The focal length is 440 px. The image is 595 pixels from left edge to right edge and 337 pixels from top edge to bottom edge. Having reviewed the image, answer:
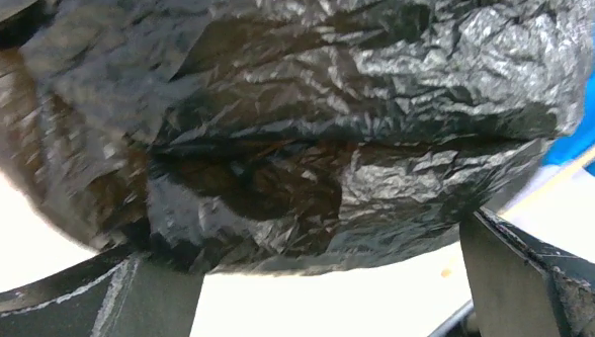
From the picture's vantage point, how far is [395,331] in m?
0.62

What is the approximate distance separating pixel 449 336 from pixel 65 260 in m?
0.52

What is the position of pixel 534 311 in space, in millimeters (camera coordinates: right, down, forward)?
(51, 31, 91)

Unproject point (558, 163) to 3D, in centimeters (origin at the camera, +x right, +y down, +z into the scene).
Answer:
(43.9, -0.8, 69.8)

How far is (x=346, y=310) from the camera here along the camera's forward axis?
0.61 metres

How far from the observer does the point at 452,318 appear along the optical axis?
2.222ft

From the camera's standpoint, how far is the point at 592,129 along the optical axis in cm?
65.3

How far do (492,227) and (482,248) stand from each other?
0.01 m

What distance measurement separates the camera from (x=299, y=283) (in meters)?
0.60

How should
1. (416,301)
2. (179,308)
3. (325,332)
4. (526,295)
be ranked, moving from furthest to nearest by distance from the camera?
(416,301), (325,332), (179,308), (526,295)

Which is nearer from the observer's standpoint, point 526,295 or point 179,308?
point 526,295

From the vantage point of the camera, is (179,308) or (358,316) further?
(358,316)

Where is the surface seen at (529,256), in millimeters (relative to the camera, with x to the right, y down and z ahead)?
(52, 20, 94)

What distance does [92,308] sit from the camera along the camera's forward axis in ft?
0.27

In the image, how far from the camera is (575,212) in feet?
2.63

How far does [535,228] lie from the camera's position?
857mm

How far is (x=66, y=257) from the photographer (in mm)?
495

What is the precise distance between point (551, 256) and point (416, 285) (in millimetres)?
634

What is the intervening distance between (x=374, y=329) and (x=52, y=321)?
1.941ft

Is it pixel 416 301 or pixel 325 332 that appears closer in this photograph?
pixel 325 332

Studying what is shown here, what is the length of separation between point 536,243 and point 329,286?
1.759ft

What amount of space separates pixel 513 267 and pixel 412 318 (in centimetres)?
59.4

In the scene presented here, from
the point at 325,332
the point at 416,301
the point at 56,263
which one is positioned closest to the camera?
the point at 56,263
